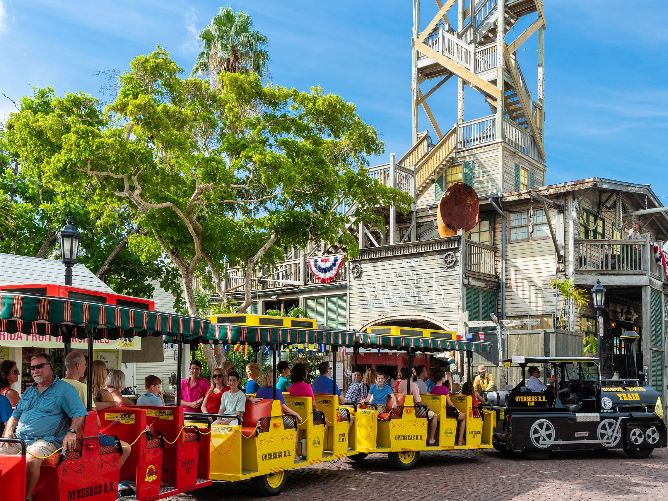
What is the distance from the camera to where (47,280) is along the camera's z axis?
18.1m

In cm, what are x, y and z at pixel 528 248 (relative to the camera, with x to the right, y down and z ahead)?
(619, -7, 2493)

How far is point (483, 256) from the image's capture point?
2517 cm

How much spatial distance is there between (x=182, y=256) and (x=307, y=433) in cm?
912

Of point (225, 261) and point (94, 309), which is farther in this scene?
point (225, 261)

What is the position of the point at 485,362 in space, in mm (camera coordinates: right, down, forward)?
(4403, 3240, 22868)

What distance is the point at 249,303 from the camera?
21.5 m

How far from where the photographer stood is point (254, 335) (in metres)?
10.7

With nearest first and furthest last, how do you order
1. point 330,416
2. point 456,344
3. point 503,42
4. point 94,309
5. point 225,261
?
point 94,309, point 330,416, point 456,344, point 225,261, point 503,42

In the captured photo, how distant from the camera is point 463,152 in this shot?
87.6ft

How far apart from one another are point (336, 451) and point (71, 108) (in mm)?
9820

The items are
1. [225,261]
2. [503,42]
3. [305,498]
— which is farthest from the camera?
[503,42]

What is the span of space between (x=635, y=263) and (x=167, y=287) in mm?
16658

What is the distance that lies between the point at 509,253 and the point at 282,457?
16198mm

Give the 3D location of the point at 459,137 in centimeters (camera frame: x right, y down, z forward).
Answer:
(439, -397, 2719)

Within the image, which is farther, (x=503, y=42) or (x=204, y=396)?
(x=503, y=42)

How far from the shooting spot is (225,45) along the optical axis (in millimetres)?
30159

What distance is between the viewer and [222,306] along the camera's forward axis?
18.6m

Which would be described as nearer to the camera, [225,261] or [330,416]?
[330,416]

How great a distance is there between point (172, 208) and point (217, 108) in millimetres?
2530

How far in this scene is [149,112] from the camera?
53.2 feet

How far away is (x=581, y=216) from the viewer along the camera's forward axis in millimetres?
25013

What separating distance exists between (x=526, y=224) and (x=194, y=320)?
698 inches
